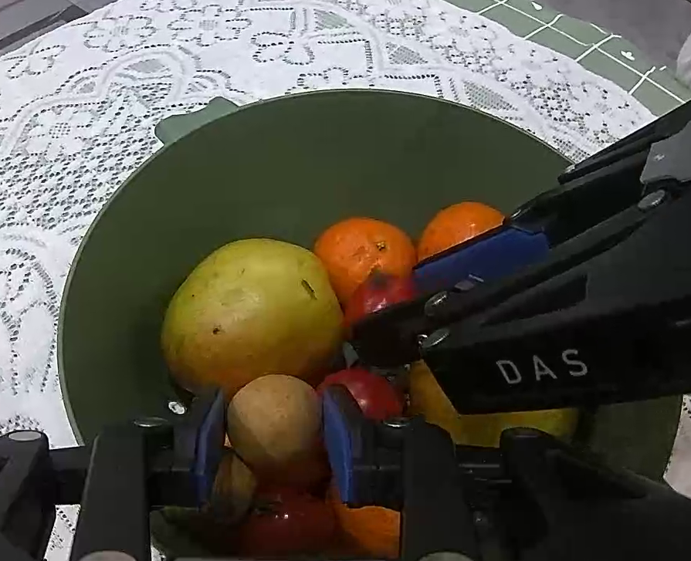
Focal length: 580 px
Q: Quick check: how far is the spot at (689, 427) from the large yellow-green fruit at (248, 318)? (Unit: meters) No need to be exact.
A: 0.21 metres.
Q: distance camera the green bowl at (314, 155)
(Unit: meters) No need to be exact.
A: 0.24 metres.
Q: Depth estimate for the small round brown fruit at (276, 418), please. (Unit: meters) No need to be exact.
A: 0.14 metres.
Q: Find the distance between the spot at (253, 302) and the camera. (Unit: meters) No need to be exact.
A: 0.19 metres.
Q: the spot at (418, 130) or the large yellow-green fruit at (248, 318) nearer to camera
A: The large yellow-green fruit at (248, 318).
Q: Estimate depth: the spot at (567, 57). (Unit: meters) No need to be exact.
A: 0.41 metres.
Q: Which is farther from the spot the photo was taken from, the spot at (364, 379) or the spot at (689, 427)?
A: The spot at (689, 427).
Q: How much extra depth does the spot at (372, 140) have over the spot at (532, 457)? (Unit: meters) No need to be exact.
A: 0.15 metres.
